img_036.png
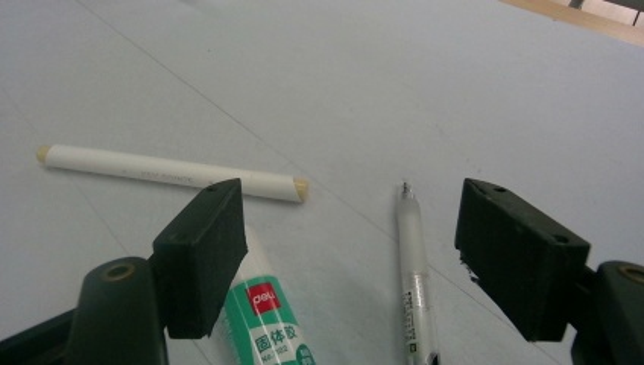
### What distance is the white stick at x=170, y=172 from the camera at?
169 mm

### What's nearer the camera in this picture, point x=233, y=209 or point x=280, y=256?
point x=233, y=209

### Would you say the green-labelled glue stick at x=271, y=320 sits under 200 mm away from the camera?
yes

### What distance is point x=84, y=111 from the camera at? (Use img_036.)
212 mm

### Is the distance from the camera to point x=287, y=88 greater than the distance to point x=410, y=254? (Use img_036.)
yes

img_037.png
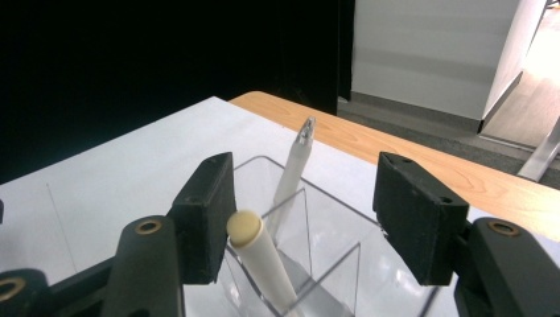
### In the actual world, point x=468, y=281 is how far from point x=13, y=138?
910 mm

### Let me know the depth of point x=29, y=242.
294 mm

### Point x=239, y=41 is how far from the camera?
1066 mm

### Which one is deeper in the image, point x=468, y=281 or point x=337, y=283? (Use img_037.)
point x=337, y=283

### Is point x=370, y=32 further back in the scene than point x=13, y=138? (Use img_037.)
yes

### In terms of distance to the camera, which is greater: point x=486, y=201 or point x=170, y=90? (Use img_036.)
point x=170, y=90

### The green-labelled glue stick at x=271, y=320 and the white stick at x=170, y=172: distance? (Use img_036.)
99 mm

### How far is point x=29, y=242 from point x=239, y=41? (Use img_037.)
939 mm

